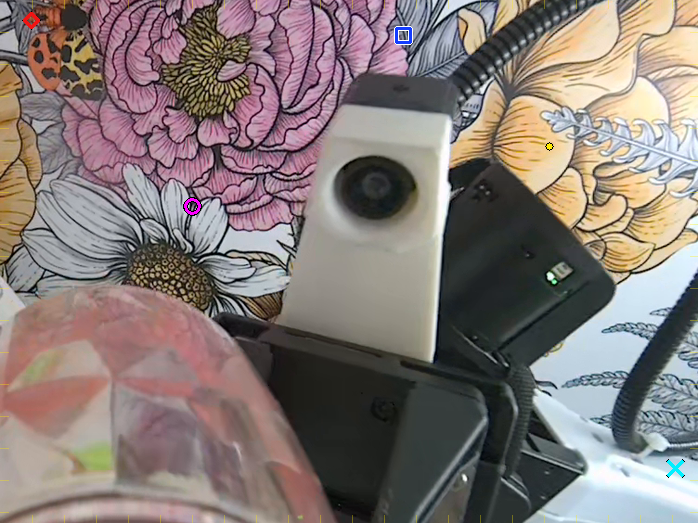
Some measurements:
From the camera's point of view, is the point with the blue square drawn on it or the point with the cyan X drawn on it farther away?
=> point with the blue square drawn on it
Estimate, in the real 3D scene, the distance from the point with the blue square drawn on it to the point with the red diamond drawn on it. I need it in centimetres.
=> 37.3
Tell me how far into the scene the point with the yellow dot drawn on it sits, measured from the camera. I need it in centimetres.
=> 72.3
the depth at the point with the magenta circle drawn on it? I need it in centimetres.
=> 68.6
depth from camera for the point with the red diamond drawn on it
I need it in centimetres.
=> 60.1
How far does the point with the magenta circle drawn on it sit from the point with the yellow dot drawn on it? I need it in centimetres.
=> 35.1
